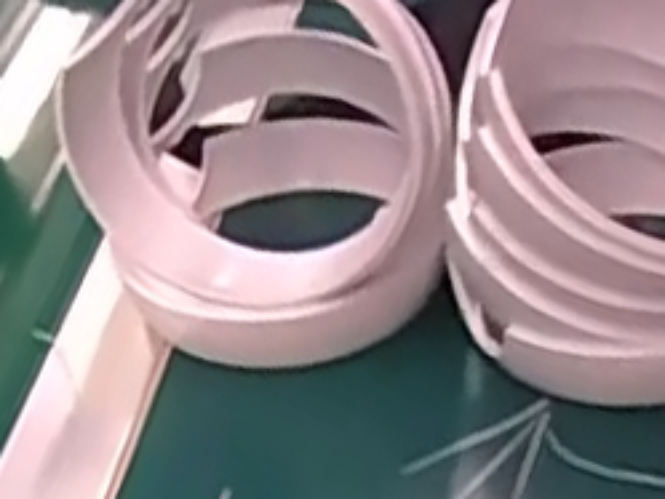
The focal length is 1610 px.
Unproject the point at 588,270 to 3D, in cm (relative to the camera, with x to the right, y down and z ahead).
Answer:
(7.3, 0.6, 45.3)

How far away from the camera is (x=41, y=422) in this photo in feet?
1.637

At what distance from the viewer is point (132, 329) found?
21.08 inches

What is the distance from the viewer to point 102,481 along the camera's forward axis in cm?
48.5

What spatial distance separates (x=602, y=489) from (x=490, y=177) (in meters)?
0.098

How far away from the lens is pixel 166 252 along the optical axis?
0.530m

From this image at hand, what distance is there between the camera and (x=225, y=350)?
0.534 meters

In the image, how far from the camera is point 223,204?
61.7 centimetres

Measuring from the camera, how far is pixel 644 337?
47.0cm

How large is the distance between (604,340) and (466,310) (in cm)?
6.2

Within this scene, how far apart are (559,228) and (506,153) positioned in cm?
2.6

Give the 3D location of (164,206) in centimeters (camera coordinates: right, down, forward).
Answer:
(-5.5, -1.4, 53.8)

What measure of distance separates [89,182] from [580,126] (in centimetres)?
17.0

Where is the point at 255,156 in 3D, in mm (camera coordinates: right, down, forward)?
(-29, -35, 613)

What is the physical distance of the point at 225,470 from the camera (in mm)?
504

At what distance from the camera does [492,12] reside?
48.7 cm

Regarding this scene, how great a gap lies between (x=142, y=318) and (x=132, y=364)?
1.7 centimetres
